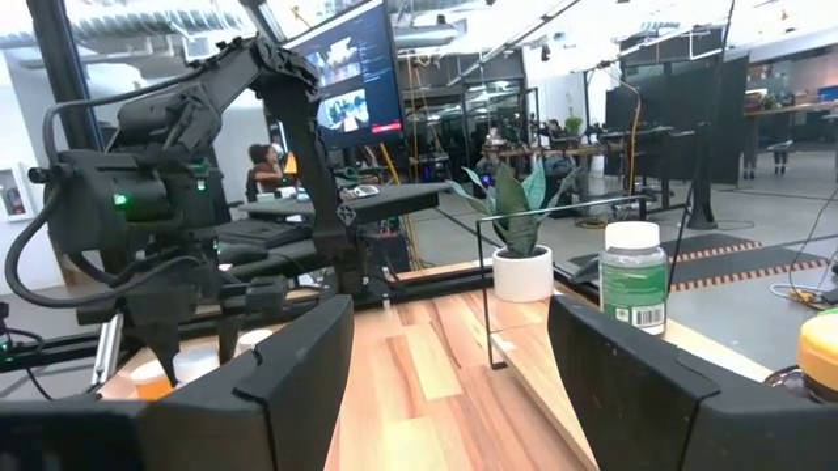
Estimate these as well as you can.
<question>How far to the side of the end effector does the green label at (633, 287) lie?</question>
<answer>203 millimetres to the right</answer>
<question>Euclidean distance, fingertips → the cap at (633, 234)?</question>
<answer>roughly 371 millimetres</answer>
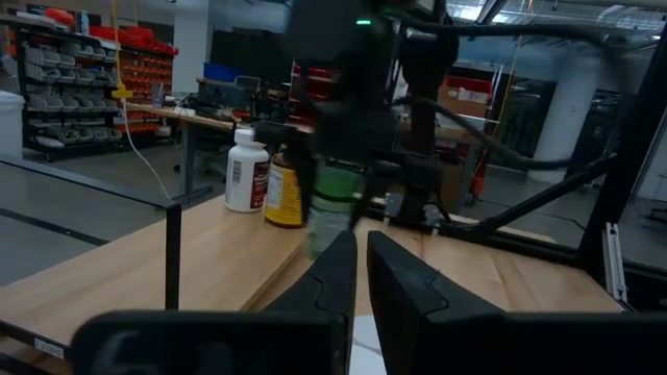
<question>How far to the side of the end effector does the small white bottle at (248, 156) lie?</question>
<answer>148 millimetres to the left</answer>
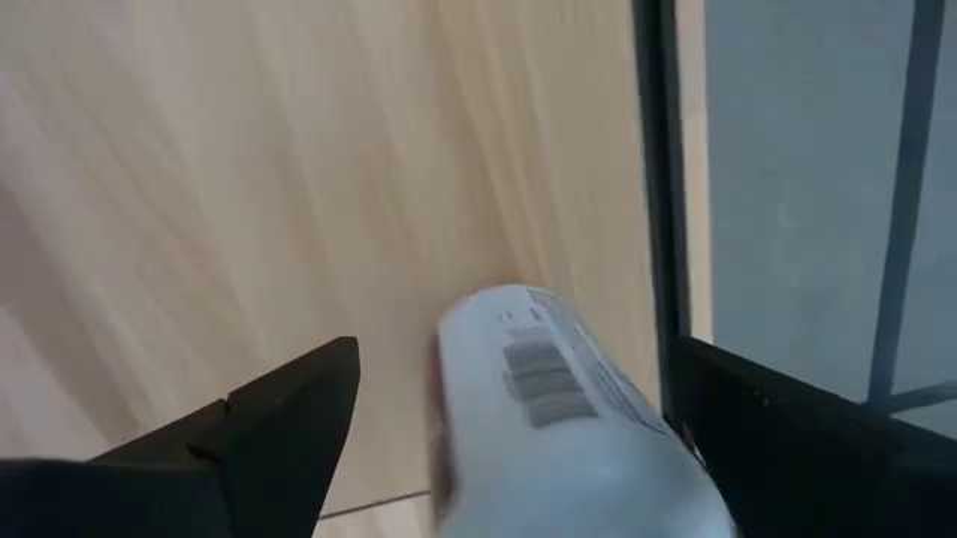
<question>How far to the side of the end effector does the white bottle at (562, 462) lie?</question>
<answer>7 millimetres to the right</answer>
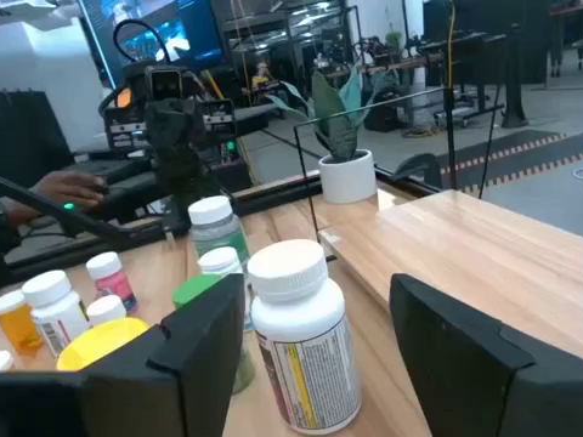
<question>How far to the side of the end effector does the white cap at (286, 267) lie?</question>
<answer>10 millimetres to the left</answer>
